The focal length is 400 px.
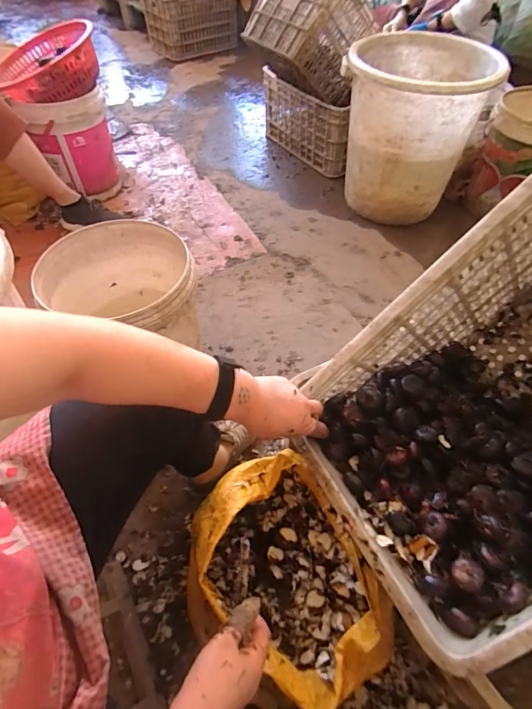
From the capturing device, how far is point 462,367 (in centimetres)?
71.8

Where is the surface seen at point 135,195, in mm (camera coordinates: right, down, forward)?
(-537, -655, 1645)

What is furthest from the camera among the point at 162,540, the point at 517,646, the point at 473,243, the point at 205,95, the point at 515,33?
the point at 205,95

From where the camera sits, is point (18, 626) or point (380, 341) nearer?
point (18, 626)

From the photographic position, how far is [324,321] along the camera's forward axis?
1.177 meters

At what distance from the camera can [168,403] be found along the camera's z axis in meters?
0.411

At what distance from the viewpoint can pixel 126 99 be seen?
7.354 feet

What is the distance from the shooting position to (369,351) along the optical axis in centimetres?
56.0

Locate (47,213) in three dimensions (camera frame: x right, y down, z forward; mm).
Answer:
(-843, -547, 1558)

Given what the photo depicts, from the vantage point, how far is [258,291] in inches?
50.13

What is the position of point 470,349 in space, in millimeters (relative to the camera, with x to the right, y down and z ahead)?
(381, -10, 735)

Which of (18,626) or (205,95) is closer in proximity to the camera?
(18,626)

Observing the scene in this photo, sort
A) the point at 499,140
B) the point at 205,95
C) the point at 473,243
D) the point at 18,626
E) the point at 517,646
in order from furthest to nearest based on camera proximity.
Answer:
1. the point at 205,95
2. the point at 499,140
3. the point at 473,243
4. the point at 517,646
5. the point at 18,626

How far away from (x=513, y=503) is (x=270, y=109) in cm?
185.3

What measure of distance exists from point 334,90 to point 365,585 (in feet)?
5.276

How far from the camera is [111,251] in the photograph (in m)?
0.932

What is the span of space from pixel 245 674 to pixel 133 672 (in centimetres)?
43.0

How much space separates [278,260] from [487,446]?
3.114ft

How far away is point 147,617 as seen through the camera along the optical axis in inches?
29.47

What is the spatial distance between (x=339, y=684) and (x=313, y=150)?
176.4cm

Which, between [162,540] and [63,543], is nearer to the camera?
[63,543]

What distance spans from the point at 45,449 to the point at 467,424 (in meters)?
0.576

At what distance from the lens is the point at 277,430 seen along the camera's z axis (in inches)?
18.96
